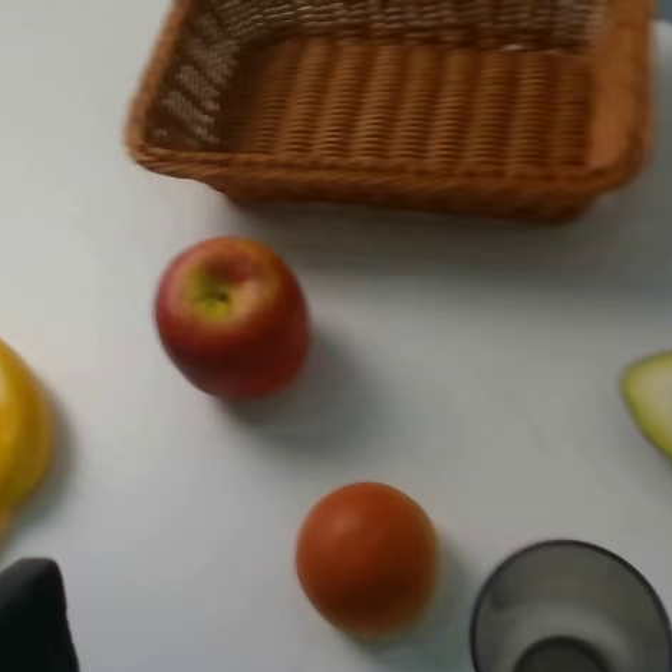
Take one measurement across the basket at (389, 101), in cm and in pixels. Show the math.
Real size ≈ 27.7 cm
Opposite edges: (131, 109), (651, 109)
Size in the image = 651 - 131 = 520 px
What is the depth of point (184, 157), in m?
0.472
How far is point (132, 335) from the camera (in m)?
0.504
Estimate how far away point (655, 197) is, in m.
0.507
